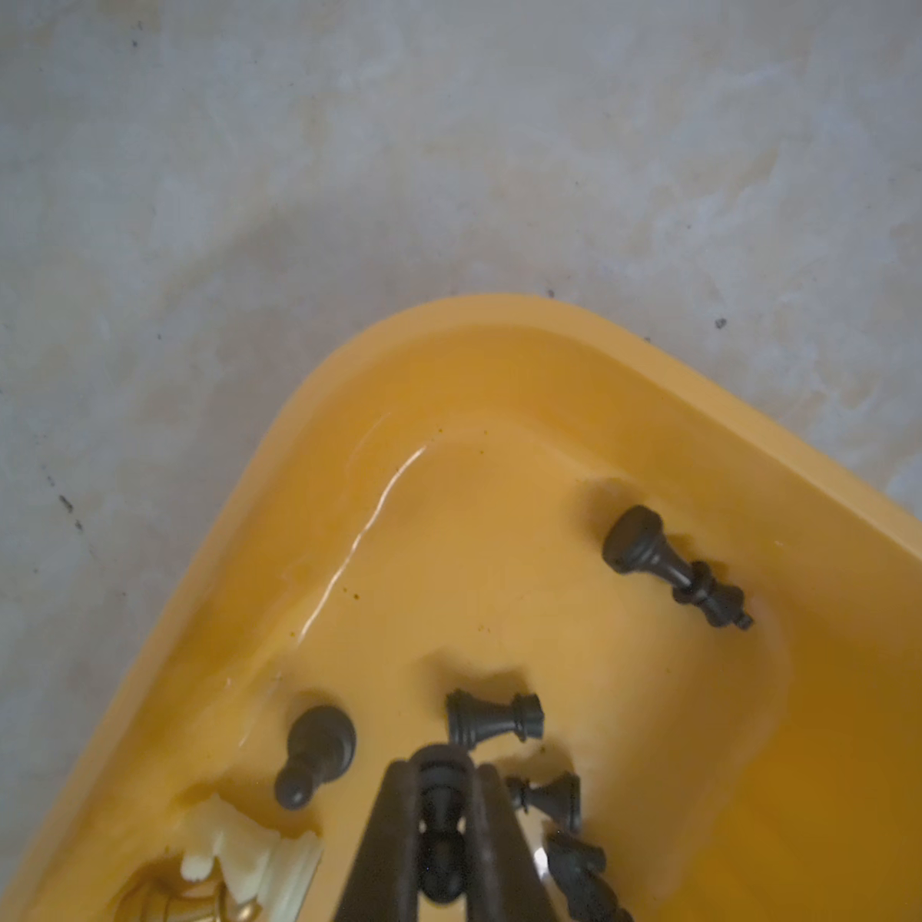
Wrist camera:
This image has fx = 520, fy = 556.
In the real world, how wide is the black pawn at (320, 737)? 1.9 centimetres
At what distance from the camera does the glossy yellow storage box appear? 13.4 centimetres
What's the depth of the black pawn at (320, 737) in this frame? 15.0 centimetres
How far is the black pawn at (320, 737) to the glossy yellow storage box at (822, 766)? 13.4 centimetres
